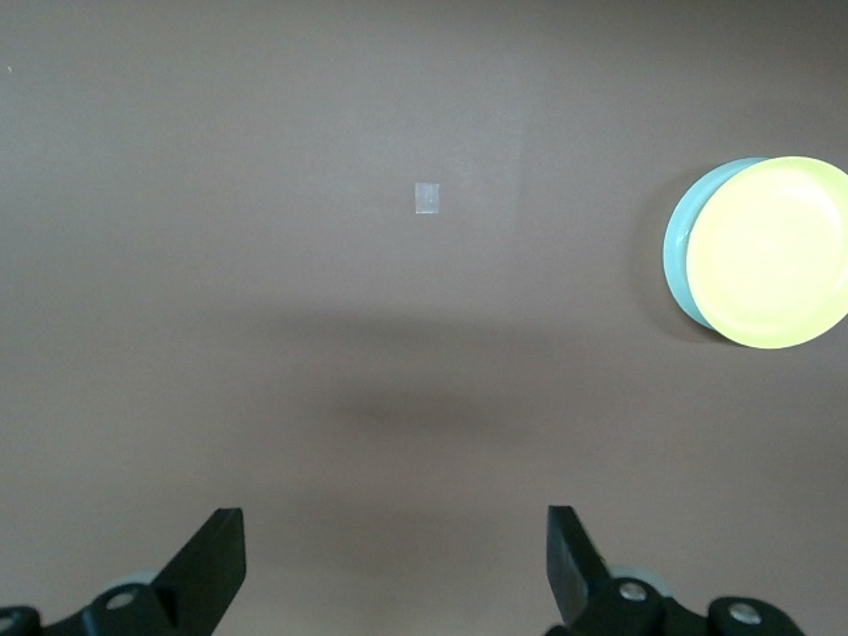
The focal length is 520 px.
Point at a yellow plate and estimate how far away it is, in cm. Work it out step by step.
Location: (766, 257)
Edge pixels: (767, 160), (767, 347)
Apparent size = 347 - 160 = 187 px
Real size ≈ 18.3 cm
Depth = focal length * real size / apparent size = 520 * 18.3 / 187 = 50.9 cm
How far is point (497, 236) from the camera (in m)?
0.525
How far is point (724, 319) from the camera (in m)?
0.509
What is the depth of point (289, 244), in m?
0.528
